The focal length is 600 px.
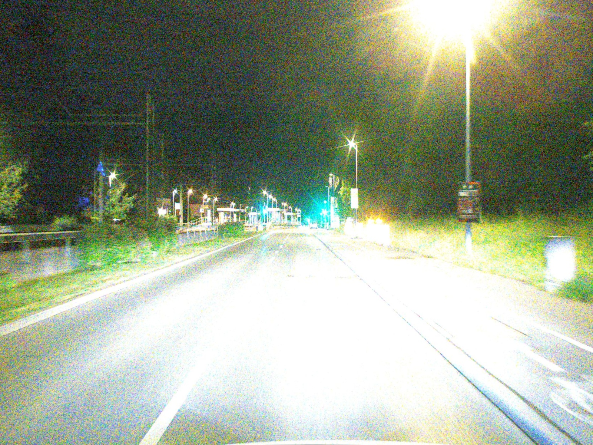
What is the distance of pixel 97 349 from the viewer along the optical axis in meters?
7.13

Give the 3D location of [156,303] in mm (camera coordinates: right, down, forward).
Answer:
(-2509, 1389, 10828)

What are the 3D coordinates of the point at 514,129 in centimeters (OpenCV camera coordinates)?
(1259, -507, 3413)

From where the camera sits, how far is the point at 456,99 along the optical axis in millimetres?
47421

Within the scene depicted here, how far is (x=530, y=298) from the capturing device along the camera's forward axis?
10.8 metres

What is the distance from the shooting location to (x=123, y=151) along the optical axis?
237ft

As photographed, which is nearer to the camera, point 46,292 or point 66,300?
point 66,300

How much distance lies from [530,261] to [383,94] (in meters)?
57.7

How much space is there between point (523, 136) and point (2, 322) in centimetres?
3080

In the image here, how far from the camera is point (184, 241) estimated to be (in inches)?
1174

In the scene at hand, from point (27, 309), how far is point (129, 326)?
168 cm

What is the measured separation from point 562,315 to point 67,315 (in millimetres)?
7589

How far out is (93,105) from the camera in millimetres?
60374

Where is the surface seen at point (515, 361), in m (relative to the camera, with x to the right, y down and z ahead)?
(2.23, 1.35, 6.04)

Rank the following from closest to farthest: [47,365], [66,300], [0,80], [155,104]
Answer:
[47,365], [66,300], [155,104], [0,80]

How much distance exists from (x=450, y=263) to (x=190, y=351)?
1366 cm

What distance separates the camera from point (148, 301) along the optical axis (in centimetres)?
1114

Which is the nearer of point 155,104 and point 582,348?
point 582,348

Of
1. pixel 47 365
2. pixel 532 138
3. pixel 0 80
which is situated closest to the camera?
pixel 47 365

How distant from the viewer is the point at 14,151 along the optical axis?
43603 mm

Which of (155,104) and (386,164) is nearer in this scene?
(155,104)

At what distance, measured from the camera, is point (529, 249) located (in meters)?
17.5

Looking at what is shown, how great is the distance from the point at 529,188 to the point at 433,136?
52.8ft
